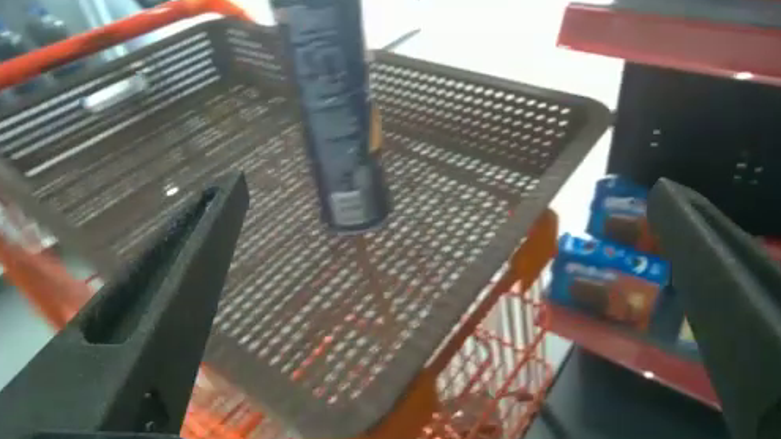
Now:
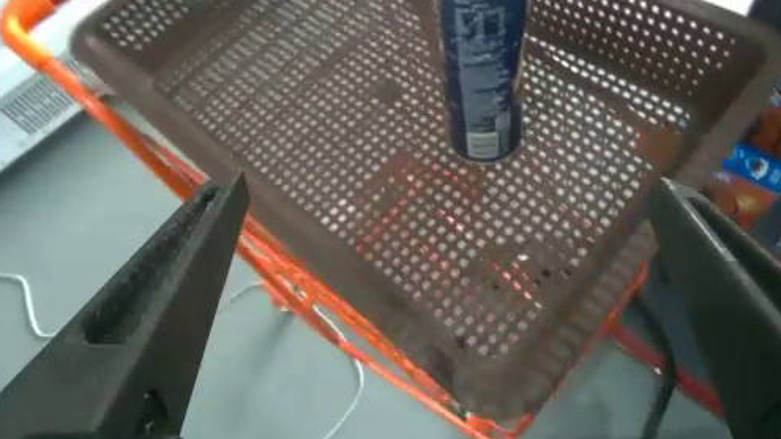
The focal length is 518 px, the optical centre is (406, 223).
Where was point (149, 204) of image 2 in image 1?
hidden
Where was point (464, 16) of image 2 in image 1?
[305, 55]
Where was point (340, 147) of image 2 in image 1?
hidden
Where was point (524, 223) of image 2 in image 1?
[393, 284]
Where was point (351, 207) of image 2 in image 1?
hidden
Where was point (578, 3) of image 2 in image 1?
[433, 102]
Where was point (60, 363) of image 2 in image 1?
on the gripper
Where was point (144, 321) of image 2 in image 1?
on the gripper
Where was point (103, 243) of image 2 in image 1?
out of view
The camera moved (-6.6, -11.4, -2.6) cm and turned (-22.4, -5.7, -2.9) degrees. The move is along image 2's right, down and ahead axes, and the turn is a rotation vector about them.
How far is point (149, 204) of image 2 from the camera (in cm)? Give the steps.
In image 1: hidden, so can't triangulate
Estimated depth ≈ 139.9 cm
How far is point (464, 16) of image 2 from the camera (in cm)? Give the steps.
In image 1: (305, 55)
Lens distortion: small
Without the rotation = (305, 55) rotated by (22.4, 5.7, 2.9) degrees = (357, -217)
Parallax in y = -217 - 16 = -233 px
Pixels from centre = -217 - 223 = -440 px
Depth = (focal length · move down - pixels from centre · move ahead) / parallax = (518 · (-11.4) - (-440) · (-2.6)) / (-233) = (-5905.2 - 1144) / (-233) = -7049.2 / (-233) = 30.3 cm
